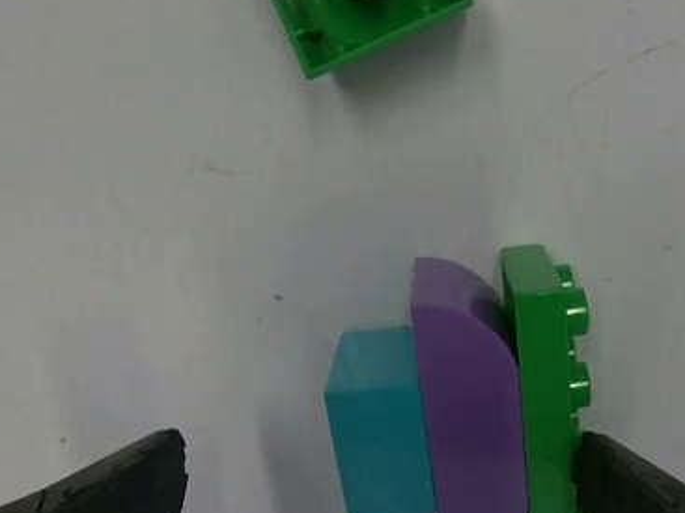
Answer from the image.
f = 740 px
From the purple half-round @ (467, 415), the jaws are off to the left as seen in the photo.
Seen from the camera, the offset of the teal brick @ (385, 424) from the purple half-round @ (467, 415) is 1.6 centimeters left, 0.2 centimeters down and 0.3 centimeters forward.
